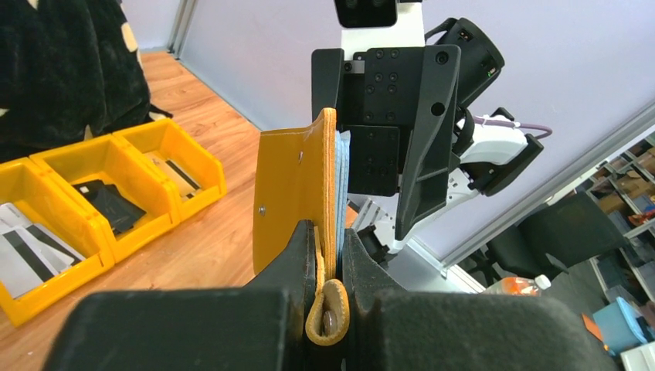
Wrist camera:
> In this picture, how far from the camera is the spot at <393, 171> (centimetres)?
23.1 cm
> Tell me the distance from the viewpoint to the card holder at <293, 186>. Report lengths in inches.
6.2 in
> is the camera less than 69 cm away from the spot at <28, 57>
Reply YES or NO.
YES
